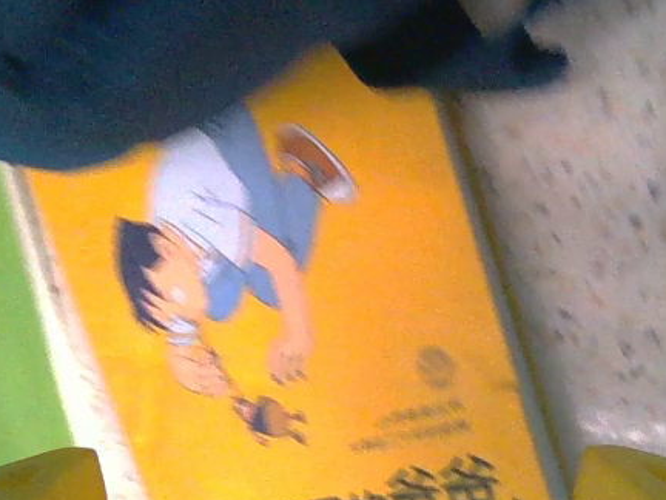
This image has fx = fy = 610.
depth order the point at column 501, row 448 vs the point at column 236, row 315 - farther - The point at column 236, row 315.
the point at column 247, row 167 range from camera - 15.4 centimetres.
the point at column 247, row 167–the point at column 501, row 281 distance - 6.8 centimetres.
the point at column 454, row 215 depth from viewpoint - 12.8 centimetres.
